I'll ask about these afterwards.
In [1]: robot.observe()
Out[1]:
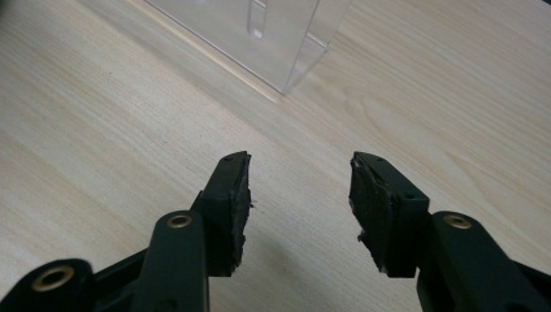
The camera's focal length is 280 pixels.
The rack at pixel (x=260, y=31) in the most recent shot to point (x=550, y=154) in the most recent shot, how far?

From the rack at pixel (x=260, y=31) in the most recent shot to point (x=550, y=154) in the most recent shot it is 239 mm.

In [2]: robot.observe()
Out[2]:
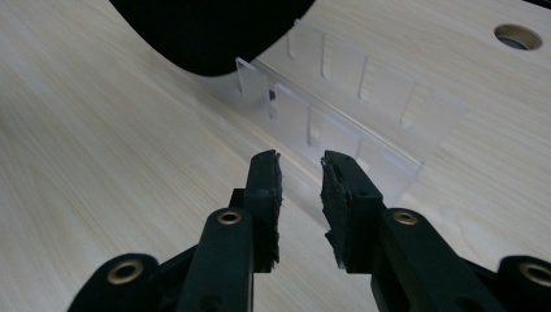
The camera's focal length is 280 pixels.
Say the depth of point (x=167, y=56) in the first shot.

From the lens, point (x=167, y=56) in the first shot is about 174 mm away.

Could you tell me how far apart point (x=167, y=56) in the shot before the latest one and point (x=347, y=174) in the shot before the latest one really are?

The real-world distance between point (x=167, y=56) in the shot before the latest one and point (x=347, y=174) in the shot before the latest one is approximately 131 mm.

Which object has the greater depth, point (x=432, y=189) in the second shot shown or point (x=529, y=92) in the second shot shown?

Comparing how far point (x=432, y=189) in the second shot shown and point (x=529, y=92) in the second shot shown are from the camera, the farther is point (x=529, y=92) in the second shot shown.

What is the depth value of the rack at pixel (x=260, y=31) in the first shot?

Looking through the camera, the rack at pixel (x=260, y=31) in the first shot is about 153 mm away.

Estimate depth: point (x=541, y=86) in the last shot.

From where the picture was taken, point (x=541, y=86) in the last shot is about 278 mm away.

